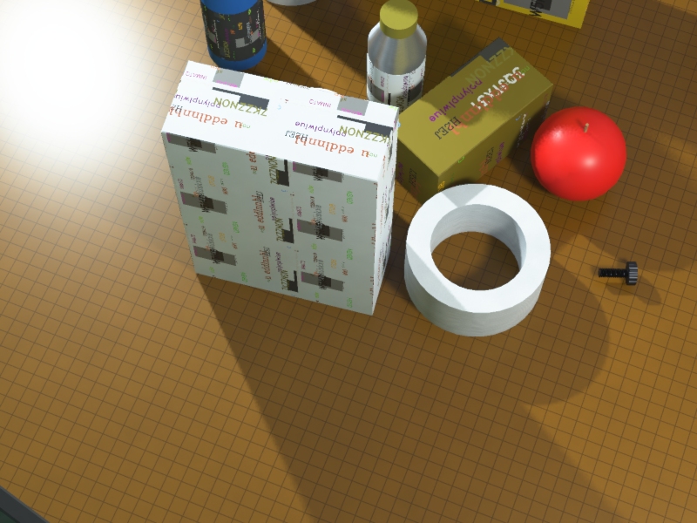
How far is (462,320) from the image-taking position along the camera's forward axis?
103.1cm

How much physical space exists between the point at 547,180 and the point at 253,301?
25.7 centimetres

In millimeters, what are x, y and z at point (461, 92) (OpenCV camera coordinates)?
(92, -137, 1078)

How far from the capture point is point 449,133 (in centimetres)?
106.1

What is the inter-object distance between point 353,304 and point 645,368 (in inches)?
9.29

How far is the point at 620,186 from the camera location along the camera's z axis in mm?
1117

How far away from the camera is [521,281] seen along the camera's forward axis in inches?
40.37

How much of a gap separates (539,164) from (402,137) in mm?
114

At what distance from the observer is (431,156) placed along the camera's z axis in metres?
1.052

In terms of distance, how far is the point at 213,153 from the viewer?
0.890 m

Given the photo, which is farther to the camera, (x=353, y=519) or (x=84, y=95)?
(x=84, y=95)

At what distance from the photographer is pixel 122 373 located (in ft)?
3.425

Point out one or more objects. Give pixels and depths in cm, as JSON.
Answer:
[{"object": "bottle", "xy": [396, 57], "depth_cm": 106.1}]

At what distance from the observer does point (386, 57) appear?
1063mm

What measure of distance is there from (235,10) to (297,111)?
233mm

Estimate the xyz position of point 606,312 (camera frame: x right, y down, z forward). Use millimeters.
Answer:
(208, 41, 1066)

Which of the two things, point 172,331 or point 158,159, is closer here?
point 172,331
